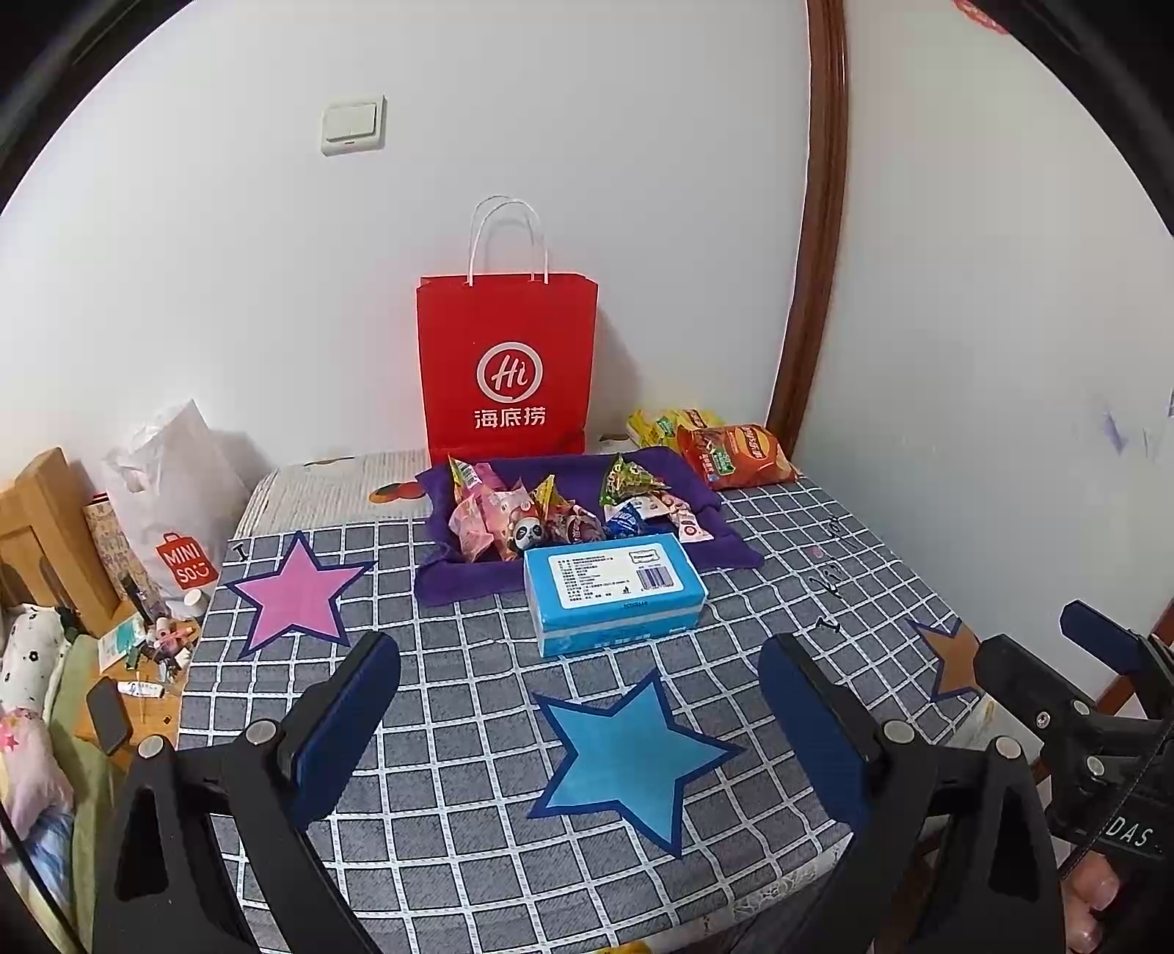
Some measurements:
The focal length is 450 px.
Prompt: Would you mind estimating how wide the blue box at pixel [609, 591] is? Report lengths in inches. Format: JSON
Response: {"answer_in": 4.0}

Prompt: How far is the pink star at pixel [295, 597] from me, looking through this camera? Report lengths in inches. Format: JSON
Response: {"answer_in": 16.3}

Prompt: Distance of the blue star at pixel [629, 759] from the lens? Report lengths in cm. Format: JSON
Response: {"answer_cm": 31.4}

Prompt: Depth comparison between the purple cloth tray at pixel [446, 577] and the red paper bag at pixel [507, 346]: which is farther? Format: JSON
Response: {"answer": "red paper bag"}

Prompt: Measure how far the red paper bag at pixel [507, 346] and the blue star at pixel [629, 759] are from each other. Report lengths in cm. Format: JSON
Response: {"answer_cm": 47.6}

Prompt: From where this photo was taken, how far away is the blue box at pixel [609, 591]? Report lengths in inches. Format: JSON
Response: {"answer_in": 15.5}

